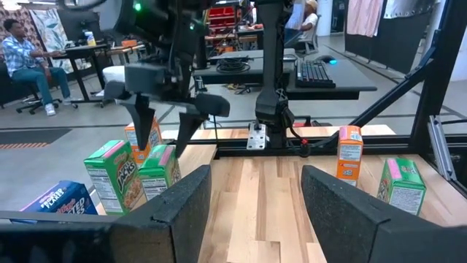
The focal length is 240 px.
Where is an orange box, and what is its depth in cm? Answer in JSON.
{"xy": [351, 142], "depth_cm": 45.6}
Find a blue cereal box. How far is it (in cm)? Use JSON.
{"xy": [66, 199], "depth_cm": 30.5}
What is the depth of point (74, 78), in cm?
472.6
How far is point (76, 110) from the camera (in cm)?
390.1
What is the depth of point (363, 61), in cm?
506.2
